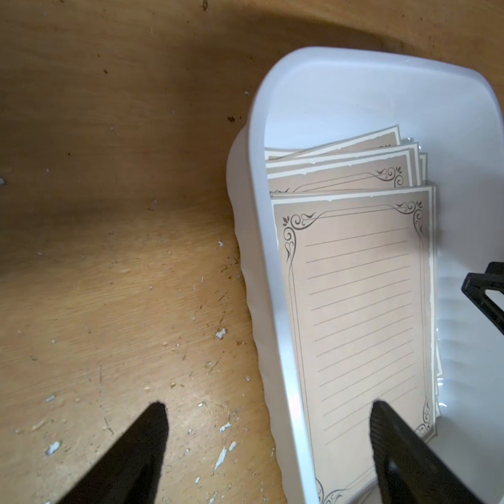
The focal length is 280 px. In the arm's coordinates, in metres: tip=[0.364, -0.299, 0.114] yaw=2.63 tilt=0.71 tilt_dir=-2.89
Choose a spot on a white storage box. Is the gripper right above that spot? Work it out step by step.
White storage box: at (329, 95)
Going straight down, the gripper lands at: (182, 341)
Error right in the image ~ 0.072 m
Error up in the image ~ 0.139 m
Image right, in the arm's axes = (cos(yaw), sin(yaw)) = (cos(2.63), sin(2.63)) = (-0.872, 0.490)
Image up, in the arm's axes = (-sin(yaw), cos(yaw)) = (-0.490, -0.872)
Move = error right * image right + error up * image up = 0.072 * (-0.872, 0.490) + 0.139 * (-0.490, -0.872) = (-0.131, -0.086) m
Target = tip + move = (0.364, -0.299) + (-0.131, -0.086) = (0.233, -0.385) m
Length of the move = sqrt((-0.131)**2 + (-0.086)**2) = 0.157 m
Lined up (within 0.02 m)? 0.157 >= 0.02, so no
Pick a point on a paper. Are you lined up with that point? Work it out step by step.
Paper: at (354, 242)
Going straight down, the gripper lands at: (182, 341)
Error right in the image ~ 0.143 m
Error up in the image ~ 0.060 m
Image right, in the arm's axes = (cos(yaw), sin(yaw)) = (cos(2.63), sin(2.63)) = (-0.872, 0.490)
Image up, in the arm's axes = (-sin(yaw), cos(yaw)) = (-0.490, -0.872)
Move = error right * image right + error up * image up = 0.143 * (-0.872, 0.490) + 0.060 * (-0.490, -0.872) = (-0.154, 0.018) m
Target = tip + move = (0.364, -0.299) + (-0.154, 0.018) = (0.210, -0.281) m
Length of the move = sqrt((-0.154)**2 + 0.018**2) = 0.155 m
Lined up (within 0.02 m)? 0.155 >= 0.02, so no
